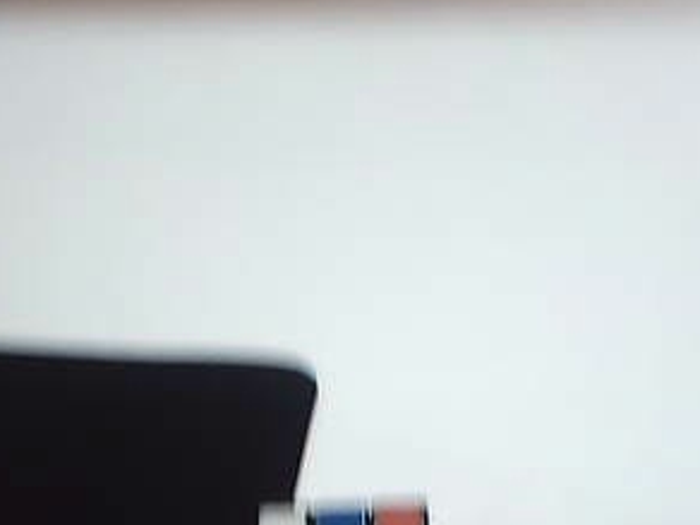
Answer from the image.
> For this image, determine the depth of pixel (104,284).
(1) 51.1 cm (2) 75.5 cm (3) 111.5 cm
1
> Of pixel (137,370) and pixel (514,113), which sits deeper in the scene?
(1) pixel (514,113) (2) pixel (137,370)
1
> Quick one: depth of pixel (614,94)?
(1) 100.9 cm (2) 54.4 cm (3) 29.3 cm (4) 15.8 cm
2
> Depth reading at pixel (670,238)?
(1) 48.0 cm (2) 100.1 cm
1
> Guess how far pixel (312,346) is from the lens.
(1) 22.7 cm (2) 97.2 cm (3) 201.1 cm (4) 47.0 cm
4
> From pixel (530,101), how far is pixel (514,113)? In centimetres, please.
1.2 cm
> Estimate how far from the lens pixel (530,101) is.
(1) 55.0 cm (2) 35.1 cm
1
